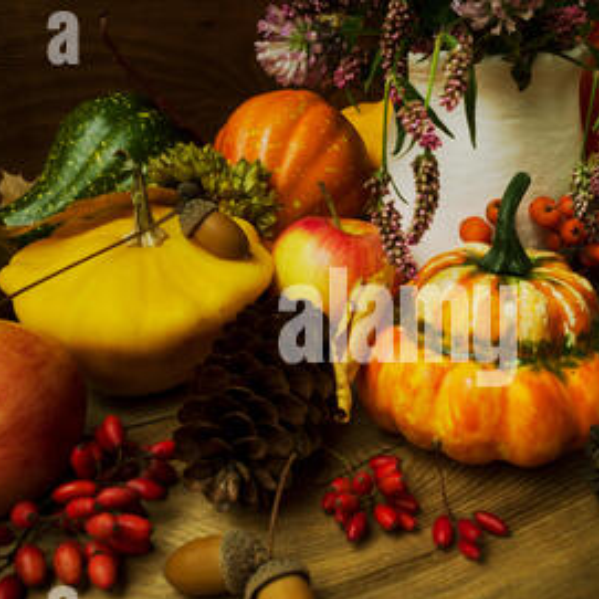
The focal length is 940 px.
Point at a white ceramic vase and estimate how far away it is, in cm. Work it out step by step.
Pixel: (498, 146)
Endpoints: (414, 248), (578, 67)
Apparent size = sqrt((578 - 414)^2 + (248 - 67)^2) = 244 px
True size: about 12.0 cm
Depth = focal length * true size / apparent size = 940 * 12.0 / 244 = 46.2 cm
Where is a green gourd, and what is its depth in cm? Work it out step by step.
Pixel: (93, 155)
Endpoints: (5, 222), (155, 107)
Apparent size = sqrt((155 - 5)^2 + (222 - 107)^2) = 189 px
True size: about 11.0 cm
Depth = focal length * true size / apparent size = 940 * 11.0 / 189 = 54.7 cm
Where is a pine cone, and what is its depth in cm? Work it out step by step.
Pixel: (253, 412)
Endpoints: (219, 509), (288, 314)
Apparent size = sqrt((288 - 219)^2 + (509 - 314)^2) = 207 px
True size: about 8.0 cm
Depth = focal length * true size / apparent size = 940 * 8.0 / 207 = 36.3 cm
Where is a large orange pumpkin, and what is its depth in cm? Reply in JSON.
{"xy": [511, 392], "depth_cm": 37.2}
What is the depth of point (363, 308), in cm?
42.0
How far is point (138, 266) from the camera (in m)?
0.41
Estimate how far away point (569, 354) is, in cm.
39.0
